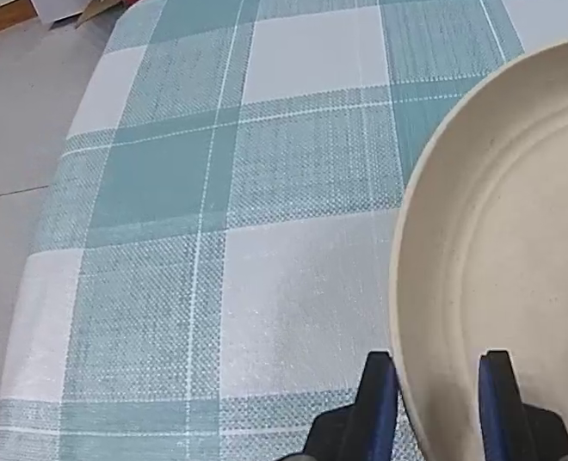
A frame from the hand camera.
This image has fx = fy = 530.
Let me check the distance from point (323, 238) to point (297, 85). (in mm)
Just about 93 millimeters.
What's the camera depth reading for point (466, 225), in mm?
It's 156 millimeters away.
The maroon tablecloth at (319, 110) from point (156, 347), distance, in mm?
I can't tell, because I don't see any maroon tablecloth.
